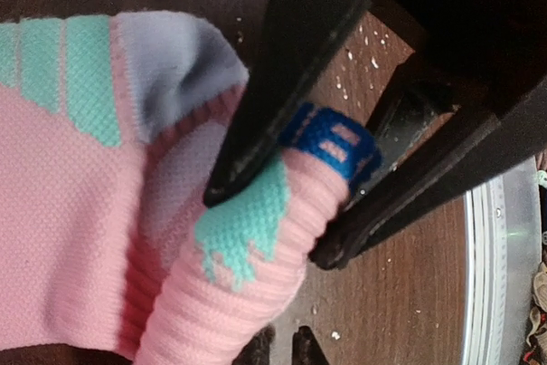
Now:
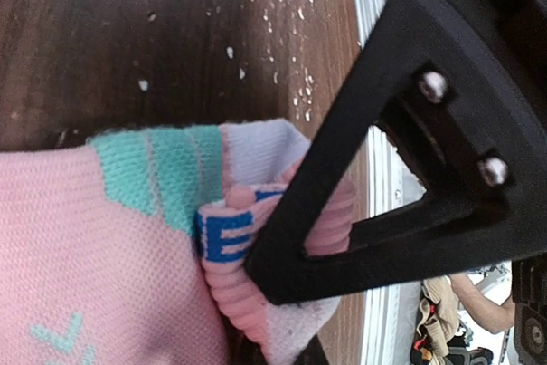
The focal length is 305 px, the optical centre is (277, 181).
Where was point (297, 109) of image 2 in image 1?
hidden
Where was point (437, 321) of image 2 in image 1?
out of view
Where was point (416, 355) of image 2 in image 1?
out of view
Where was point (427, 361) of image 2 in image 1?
out of view
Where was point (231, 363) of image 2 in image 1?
on the gripper
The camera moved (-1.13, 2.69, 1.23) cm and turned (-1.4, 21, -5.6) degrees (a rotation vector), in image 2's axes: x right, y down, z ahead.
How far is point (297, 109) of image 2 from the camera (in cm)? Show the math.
In image 1: hidden, so can't triangulate
Depth ≈ 14.6 cm
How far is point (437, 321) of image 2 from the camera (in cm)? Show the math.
In image 1: out of view, so can't triangulate
Depth ≈ 51.5 cm
